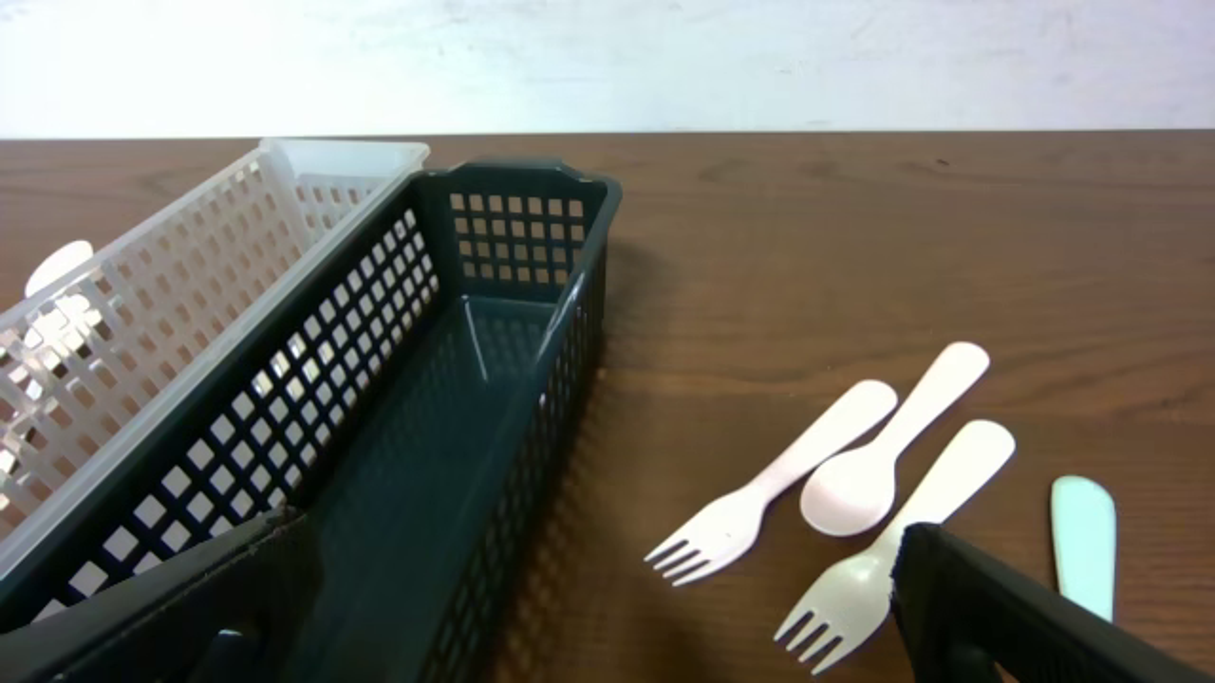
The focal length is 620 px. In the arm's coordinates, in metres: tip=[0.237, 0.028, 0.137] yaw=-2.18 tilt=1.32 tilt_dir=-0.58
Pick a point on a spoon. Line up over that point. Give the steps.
Spoon: pixel (849, 486)
Where the gripper would land: below the picture
Gap right in the picture ≈ 0.093 m
Gap up in the picture ≈ 0.120 m
Picture right, in the arm's axes = (cos(yaw), sin(yaw)) = (cos(-2.18), sin(-2.18)) = (-0.572, -0.820)
Picture up, in the arm's axes = (-sin(yaw), cos(yaw)) = (0.820, -0.572)
Move = gap right × picture right + gap up × picture up = 0.093 × (-0.572, -0.820) + 0.120 × (0.820, -0.572) = (0.045, -0.145) m
New position = tip + move = (0.237, 0.028) + (0.045, -0.145) = (0.282, -0.117) m
Distance to move = √(0.045² + (-0.145)²) = 0.152 m
Lined up before moving (within 0.02 m)? 0.152 ≥ 0.02, so no
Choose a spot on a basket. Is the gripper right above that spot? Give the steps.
Basket: pixel (116, 338)
Where the gripper would land: below the picture
Gap right in the picture ≈ -0.256 m
Gap up in the picture ≈ 0.186 m
Picture right, in the arm's axes = (cos(yaw), sin(yaw)) = (cos(-2.18), sin(-2.18)) = (-0.572, -0.820)
Picture up, in the arm's axes = (-sin(yaw), cos(yaw)) = (0.820, -0.572)
Move = gap right × picture right + gap up × picture up = -0.256 × (-0.572, -0.820) + 0.186 × (0.820, -0.572) = (0.299, 0.104) m
New position = tip + move = (0.237, 0.028) + (0.299, 0.104) = (0.536, 0.132) m
Distance to move = √(0.299² + 0.104²) = 0.317 m
Lined up (within 0.02 m)? 0.317 ≥ 0.02, so no
